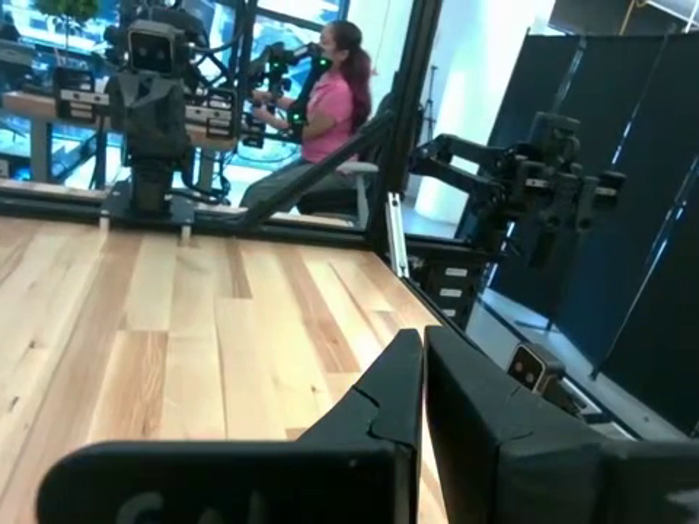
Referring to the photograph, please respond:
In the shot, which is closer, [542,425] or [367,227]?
[542,425]

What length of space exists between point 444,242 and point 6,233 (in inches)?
26.69

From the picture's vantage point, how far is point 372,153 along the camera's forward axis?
78.7 cm

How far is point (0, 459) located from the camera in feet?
0.95

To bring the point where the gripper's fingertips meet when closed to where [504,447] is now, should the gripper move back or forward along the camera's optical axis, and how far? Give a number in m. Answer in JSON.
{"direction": "back", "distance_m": 0.053}

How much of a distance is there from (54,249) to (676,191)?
2.51 m

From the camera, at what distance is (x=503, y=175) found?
85.4cm

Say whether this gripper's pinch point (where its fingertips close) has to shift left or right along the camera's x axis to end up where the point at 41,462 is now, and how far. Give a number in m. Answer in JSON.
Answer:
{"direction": "left", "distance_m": 0.202}

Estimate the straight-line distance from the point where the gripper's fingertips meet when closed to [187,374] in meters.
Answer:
0.34

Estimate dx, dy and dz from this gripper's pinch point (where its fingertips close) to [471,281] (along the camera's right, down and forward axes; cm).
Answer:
(22.2, 1.8, 80.1)

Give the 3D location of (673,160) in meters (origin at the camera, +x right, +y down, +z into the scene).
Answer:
(1.571, -0.491, 2.184)

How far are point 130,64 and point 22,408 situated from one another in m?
0.37

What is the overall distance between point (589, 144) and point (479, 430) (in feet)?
10.08

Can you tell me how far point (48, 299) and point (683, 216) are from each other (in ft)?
8.18

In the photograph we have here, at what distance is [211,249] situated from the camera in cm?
68.5

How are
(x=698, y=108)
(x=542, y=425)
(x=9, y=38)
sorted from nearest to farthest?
(x=542, y=425), (x=698, y=108), (x=9, y=38)

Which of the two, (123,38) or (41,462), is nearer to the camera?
(41,462)

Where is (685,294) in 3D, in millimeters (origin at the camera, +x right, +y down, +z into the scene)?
(1550, 151, 2072)

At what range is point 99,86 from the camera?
1.808 ft

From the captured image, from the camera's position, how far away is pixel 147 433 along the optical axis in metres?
0.33

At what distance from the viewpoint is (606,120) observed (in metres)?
2.60

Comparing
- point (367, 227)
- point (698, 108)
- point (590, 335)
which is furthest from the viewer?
point (590, 335)

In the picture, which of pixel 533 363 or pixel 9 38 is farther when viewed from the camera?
pixel 9 38

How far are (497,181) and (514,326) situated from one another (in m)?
2.29

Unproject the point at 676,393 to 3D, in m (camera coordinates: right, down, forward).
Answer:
(1.512, 0.609, 2.072)

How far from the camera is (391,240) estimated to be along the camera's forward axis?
0.78 meters

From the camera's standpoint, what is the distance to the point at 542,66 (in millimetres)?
3140
